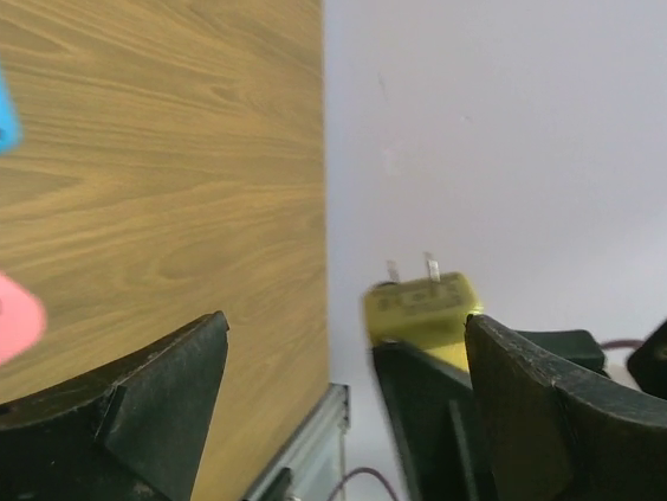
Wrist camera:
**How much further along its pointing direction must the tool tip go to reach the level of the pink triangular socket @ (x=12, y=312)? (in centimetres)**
~3.5 centimetres

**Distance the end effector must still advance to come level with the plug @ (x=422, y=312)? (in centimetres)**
~1.1 centimetres

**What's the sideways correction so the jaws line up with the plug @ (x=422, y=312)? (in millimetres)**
27 millimetres right

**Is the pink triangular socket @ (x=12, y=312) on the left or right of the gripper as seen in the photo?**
left

